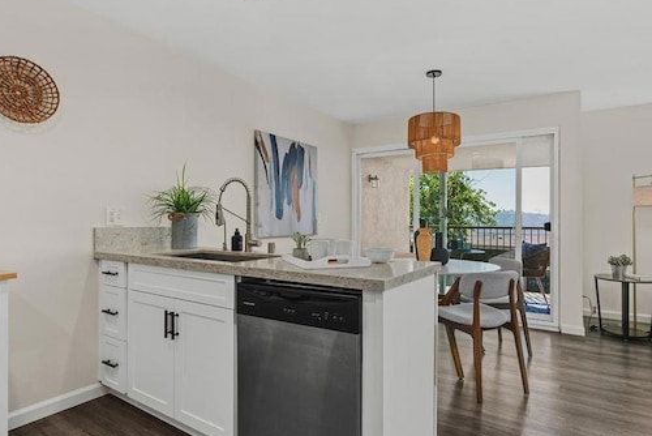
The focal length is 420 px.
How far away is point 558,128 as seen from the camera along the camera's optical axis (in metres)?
4.18

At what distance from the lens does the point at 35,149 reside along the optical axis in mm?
2240

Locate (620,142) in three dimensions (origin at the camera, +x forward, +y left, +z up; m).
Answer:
(4.67, -3.24, 0.83)

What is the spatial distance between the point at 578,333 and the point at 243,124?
373 centimetres

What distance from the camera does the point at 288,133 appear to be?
4312mm

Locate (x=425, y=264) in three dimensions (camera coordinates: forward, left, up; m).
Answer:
(1.86, -0.44, -0.21)

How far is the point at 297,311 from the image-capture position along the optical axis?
1590mm

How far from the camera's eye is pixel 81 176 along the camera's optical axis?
2440 mm

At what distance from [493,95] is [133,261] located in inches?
145

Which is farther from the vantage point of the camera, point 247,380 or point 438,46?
point 438,46

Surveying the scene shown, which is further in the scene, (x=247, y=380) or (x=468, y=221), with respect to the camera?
(x=468, y=221)

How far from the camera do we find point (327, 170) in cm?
500

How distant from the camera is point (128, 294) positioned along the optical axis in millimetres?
2325

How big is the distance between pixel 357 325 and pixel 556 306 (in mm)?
3573

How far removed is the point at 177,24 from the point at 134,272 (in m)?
1.61

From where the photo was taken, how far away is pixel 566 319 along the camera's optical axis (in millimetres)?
4135

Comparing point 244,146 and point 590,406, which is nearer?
point 590,406

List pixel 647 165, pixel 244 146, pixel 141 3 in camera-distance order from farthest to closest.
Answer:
pixel 647 165 > pixel 244 146 > pixel 141 3

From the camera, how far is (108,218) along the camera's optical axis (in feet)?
8.44

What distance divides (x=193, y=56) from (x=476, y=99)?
2.83 metres

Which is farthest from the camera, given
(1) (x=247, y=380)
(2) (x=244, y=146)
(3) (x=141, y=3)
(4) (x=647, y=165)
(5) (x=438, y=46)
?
(4) (x=647, y=165)

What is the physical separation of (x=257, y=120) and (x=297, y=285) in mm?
2596

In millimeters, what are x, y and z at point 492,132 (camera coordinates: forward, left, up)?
(4531, -1791, 922)
